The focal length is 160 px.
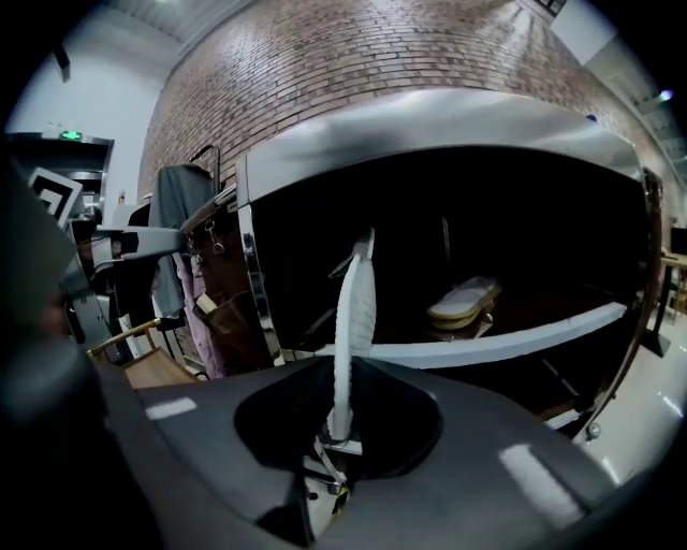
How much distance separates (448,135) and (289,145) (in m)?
0.166

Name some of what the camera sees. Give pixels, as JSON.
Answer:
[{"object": "white shelf", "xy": [515, 339]}, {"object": "white slipper", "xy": [354, 312]}]

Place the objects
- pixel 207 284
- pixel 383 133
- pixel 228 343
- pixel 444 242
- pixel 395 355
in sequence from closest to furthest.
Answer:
1. pixel 383 133
2. pixel 395 355
3. pixel 228 343
4. pixel 207 284
5. pixel 444 242

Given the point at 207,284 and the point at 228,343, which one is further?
the point at 207,284

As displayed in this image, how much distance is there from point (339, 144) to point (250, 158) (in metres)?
0.130

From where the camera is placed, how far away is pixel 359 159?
137 mm

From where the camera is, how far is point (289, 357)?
0.727 ft

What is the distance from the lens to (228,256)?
262mm

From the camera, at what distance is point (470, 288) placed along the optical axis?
0.875 feet

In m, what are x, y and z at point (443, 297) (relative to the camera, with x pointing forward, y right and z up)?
(0.293, 0.197, -0.046)

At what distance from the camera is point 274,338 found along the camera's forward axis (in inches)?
8.39

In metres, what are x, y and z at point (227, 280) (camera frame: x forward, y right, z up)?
(0.278, -0.232, -0.013)

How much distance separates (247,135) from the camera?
651 millimetres

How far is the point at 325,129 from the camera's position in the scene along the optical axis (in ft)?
0.450

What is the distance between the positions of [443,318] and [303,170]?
0.278 m

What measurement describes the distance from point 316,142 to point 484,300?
34.8cm

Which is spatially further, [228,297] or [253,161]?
[228,297]

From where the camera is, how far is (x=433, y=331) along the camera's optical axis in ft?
0.746
